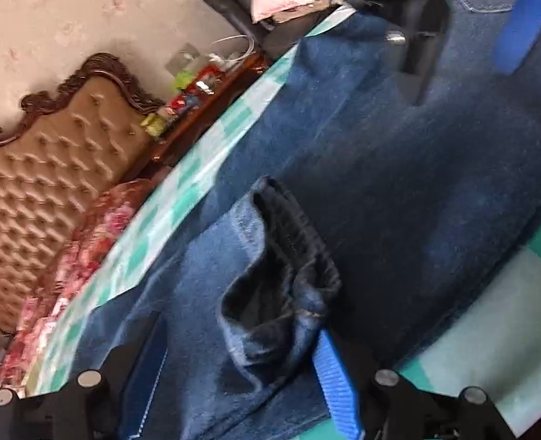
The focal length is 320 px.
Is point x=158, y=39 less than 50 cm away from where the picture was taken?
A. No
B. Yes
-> A
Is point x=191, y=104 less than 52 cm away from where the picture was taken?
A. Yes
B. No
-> B
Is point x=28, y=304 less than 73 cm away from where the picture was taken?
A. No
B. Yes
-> A
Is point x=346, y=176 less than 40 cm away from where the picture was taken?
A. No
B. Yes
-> B
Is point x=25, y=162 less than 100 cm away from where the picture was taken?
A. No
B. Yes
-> A
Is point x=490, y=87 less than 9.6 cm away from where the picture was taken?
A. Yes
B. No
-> B
